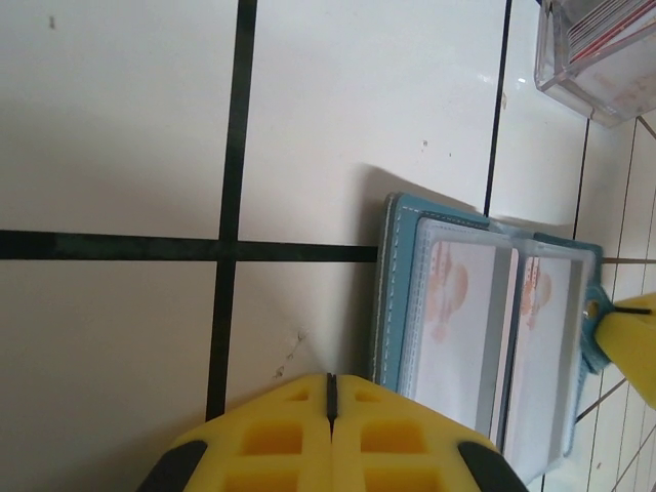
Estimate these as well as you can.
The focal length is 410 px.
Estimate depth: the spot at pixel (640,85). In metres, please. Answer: 0.184 metres
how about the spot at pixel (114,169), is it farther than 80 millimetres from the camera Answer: no
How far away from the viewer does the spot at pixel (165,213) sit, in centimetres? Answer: 6.7 centimetres
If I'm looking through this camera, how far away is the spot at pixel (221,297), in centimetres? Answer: 7.6 centimetres
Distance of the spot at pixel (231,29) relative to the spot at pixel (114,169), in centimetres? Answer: 3.3 centimetres
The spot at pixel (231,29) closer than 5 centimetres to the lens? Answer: no
